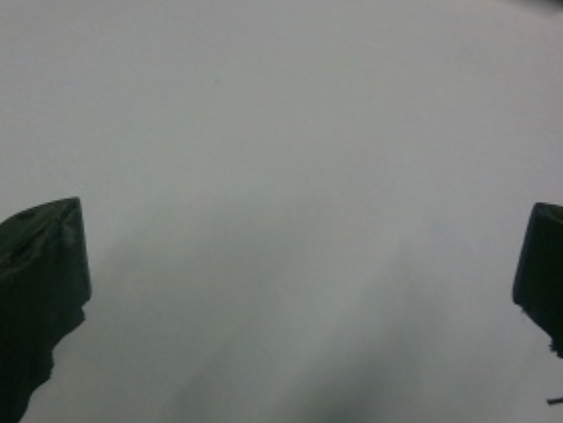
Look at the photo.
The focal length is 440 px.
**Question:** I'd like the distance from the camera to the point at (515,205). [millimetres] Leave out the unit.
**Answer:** 172

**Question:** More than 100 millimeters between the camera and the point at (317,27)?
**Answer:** yep

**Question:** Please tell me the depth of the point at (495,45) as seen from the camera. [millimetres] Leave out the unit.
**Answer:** 227

